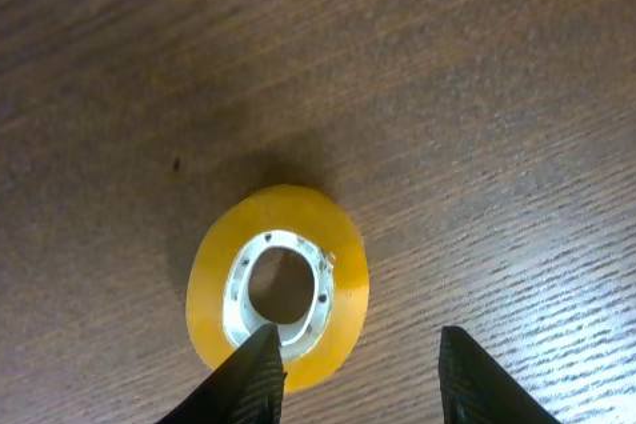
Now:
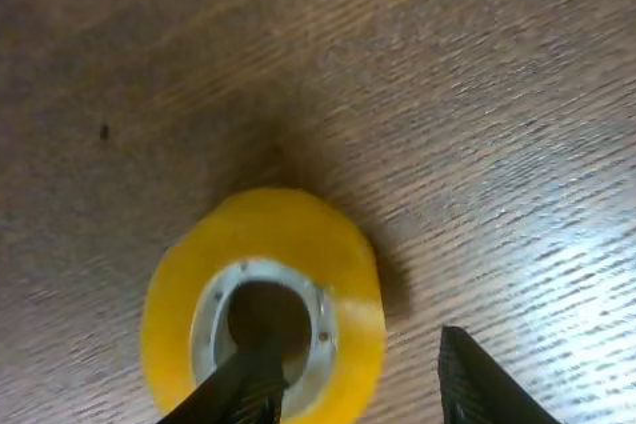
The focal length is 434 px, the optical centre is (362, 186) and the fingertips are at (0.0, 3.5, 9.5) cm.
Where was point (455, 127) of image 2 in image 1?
[430, 173]
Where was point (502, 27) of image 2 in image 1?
[464, 105]
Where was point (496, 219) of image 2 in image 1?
[460, 241]
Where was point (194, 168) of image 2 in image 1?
[239, 194]
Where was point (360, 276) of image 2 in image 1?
[355, 254]
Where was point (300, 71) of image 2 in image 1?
[321, 129]
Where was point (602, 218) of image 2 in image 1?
[537, 244]
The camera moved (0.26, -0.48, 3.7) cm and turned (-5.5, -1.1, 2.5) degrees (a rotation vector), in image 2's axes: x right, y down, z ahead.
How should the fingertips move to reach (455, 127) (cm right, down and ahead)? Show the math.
Match in image 1: (430, 173)
Lens distortion: small
With the camera's turn undone = (430, 173) rotated by (5.5, 1.1, -2.5) degrees = (438, 128)
Shift in x = 438 − 455 = -17 px
Pixels from centre = 438 − 362 = 76 px
Depth = (focal length × move right − pixels from centre × move ahead) ÷ shift = (434 × 0.26 − 76 × 3.7) ÷ (-17) = (112.84 − 281.2) ÷ (-17) = -168.36 ÷ (-17) = 9.9 cm
Right of the camera = (x − centre x) × depth ÷ focal length = (455 − 362) × 9.9 ÷ 434 = 2.1 cm
Down from the camera = (y − centre y) × depth ÷ focal length = (127 − 186) × 9.9 ÷ 434 = -1.3 cm
From the fingertips = (right, down, depth) − fingertips = (2.1, -1.3, 9.9) − (0.0, 3.5, 9.5) = (2.1, -4.8, 0.4) cm
Between the fingers? no
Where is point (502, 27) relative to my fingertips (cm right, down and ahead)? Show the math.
Match in image 1: (464, 105)
Lens distortion: small
With the camera's turn undone = (464, 105) rotated by (5.5, 1.1, -2.5) degrees = (471, 56)
Shift in x = 471 − 502 = -31 px
Pixels from centre = 471 − 362 = 109 px
Depth = (focal length × move right − pixels from centre × move ahead) ÷ shift = (434 × 0.26 − 109 × 3.7) ÷ (-31) = (112.84 − 403.3) ÷ (-31) = -290.46 ÷ (-31) = 9.4 cm
Right of the camera = (x − centre x) × depth ÷ focal length = (502 − 362) × 9.4 ÷ 434 = 3.0 cm
Down from the camera = (y − centre y) × depth ÷ focal length = (27 − 186) × 9.4 ÷ 434 = -3.4 cm
From the fingertips = (right, down, depth) − fingertips = (3.0, -3.4, 9.4) − (0.0, 3.5, 9.5) = (3.0, -6.9, -0.1) cm
Between the fingers? no
